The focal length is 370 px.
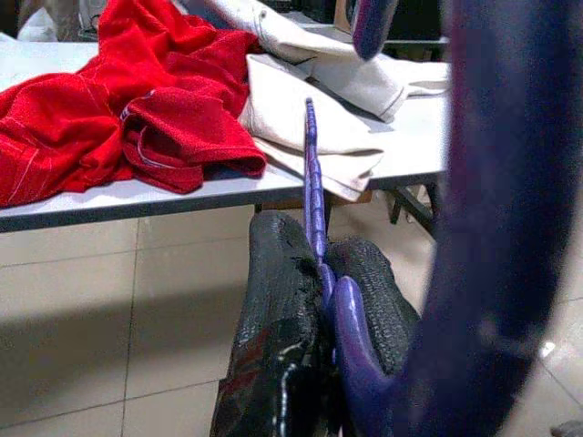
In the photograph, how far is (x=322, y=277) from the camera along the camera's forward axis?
7.9 centimetres

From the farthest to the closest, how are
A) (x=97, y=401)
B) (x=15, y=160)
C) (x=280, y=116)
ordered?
1. (x=97, y=401)
2. (x=280, y=116)
3. (x=15, y=160)

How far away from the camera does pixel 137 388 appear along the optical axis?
0.896 meters

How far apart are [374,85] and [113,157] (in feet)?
1.070

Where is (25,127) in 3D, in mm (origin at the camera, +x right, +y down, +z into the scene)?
(-215, -72, 296)

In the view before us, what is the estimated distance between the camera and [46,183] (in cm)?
30.0

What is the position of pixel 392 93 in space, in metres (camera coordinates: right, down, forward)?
(0.132, -0.159, 0.475)

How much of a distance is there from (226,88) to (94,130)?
0.161m

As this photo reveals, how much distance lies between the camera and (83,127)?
0.315 m

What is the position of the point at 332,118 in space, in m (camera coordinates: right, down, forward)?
(0.045, -0.103, 0.393)

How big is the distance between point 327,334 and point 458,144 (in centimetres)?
3.8

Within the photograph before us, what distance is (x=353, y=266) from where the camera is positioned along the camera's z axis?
76 millimetres

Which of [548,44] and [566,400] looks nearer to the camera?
[548,44]

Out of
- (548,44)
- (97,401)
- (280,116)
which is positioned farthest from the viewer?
(97,401)

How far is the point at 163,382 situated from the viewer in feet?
2.992

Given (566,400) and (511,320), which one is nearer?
(511,320)

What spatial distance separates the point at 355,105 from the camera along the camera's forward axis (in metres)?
0.493

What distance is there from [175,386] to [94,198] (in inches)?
29.79

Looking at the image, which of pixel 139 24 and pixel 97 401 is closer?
pixel 139 24

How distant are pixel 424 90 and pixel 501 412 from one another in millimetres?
651

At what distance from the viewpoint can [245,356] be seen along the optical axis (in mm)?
59

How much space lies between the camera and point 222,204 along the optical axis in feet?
1.106

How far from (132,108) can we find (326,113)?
0.196 m
